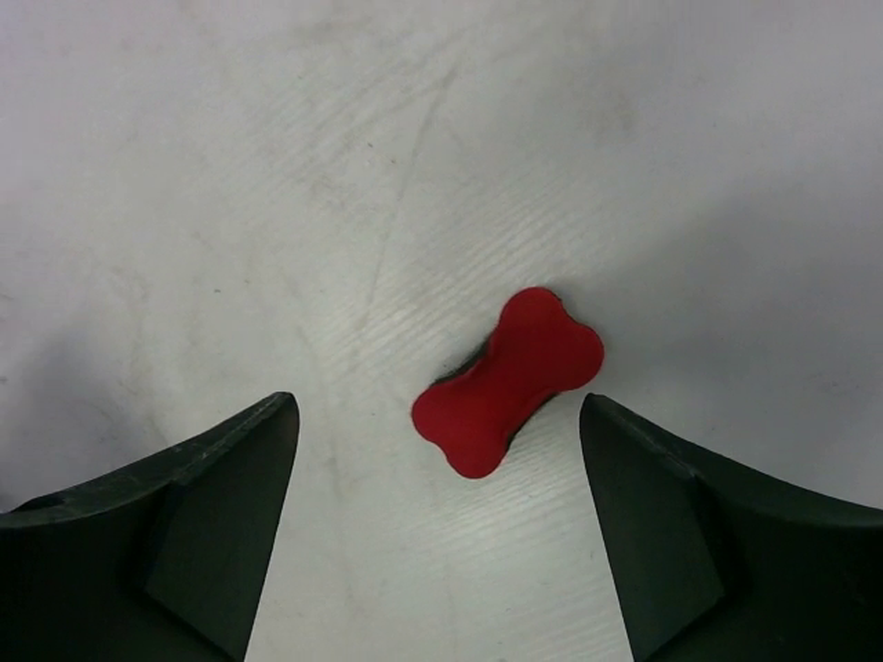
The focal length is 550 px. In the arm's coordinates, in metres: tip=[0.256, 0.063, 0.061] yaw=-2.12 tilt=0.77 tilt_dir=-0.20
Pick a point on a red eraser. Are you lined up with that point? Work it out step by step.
Red eraser: at (538, 355)
Spot straight below the gripper: (473, 360)
Gap right in the picture ≈ 0.023 m
Gap up in the picture ≈ 0.004 m
Picture right, in the arm's axes = (cos(yaw), sin(yaw)) = (cos(-2.12), sin(-2.12)) = (-0.522, -0.853)
Picture up, in the arm's axes = (-sin(yaw), cos(yaw)) = (0.853, -0.522)
Move = gap right · picture right + gap up · picture up = 0.023 · (-0.522, -0.853) + 0.004 · (0.853, -0.522) = (-0.009, -0.022) m
Goal = tip + move = (0.256, 0.063) + (-0.009, -0.022) = (0.247, 0.041) m
Distance to move = √((-0.009)² + (-0.022)²) = 0.024 m
Lined up (within 0.02 m)? 0.024 ≥ 0.02, so no
